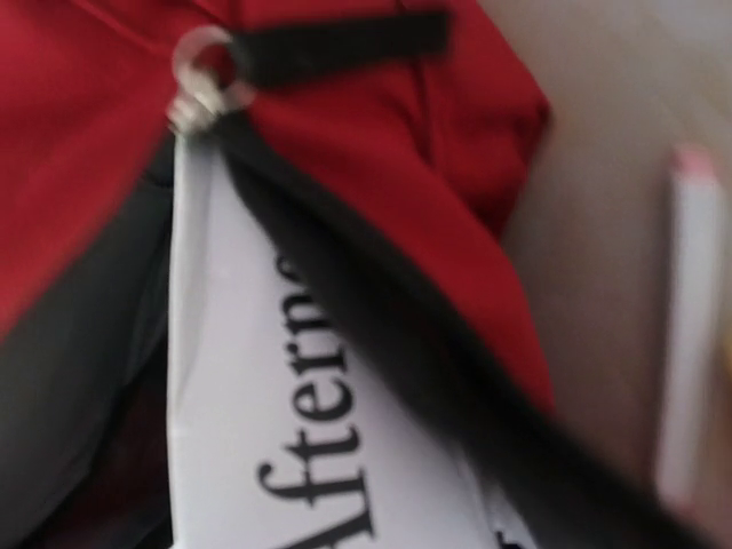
Question: Could you estimate how far the spot at pixel 708,470 is from the camera? Measure in centimeters. Roughly is fine. Leave out the unit.
Answer: 14

Question: Could you estimate how far the spot at pixel 247,174 is from the camera? Measure in centimeters. Roughly is fine. Leave out the unit.
Answer: 14

Question: Could you estimate how far the spot at pixel 351,166 is from the camera? Measure in centimeters. Roughly is fine. Leave out the unit.
Answer: 15

Question: Could you estimate how far the spot at pixel 700,319 is from the camera? Measure in centimeters. Roughly is fine. Leave out the unit.
Answer: 14

Question: Could you estimate how far the spot at pixel 706,270 is from the camera? Measure in centimeters. Roughly is fine. Leave out the unit.
Answer: 14

